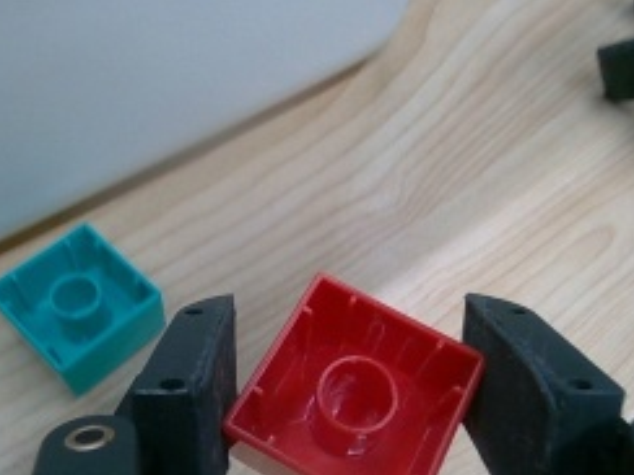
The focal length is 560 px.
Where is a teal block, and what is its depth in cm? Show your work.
Position in the image: (74, 304)
Edges: (39, 255), (128, 356)
Size in pixels = sqrt((128 - 39)^2 + (356 - 255)^2) = 135 px
Physical size: about 3.5 cm
Distance from the camera = focal length * physical size / size in pixels = 560 * 3.5 / 135 = 14.5 cm
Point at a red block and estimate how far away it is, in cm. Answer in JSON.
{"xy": [352, 403], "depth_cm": 9.8}
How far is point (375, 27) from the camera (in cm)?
20.7
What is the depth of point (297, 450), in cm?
9.3
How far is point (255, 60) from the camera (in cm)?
17.5
